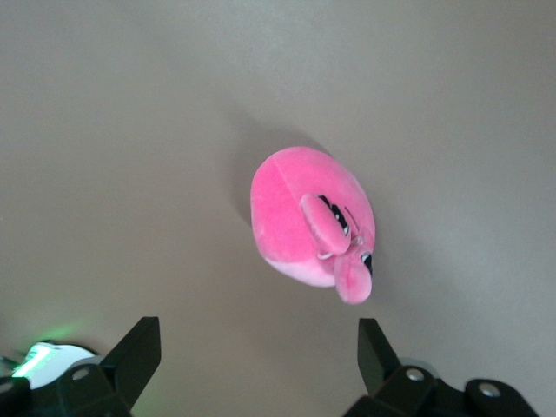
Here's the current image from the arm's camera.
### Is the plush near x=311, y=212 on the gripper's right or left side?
My answer: right.

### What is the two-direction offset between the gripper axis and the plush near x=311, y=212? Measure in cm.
You'd move 3.8 cm to the right and 4.9 cm up.

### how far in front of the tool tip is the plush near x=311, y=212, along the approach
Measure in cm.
Something like 14.6 cm.

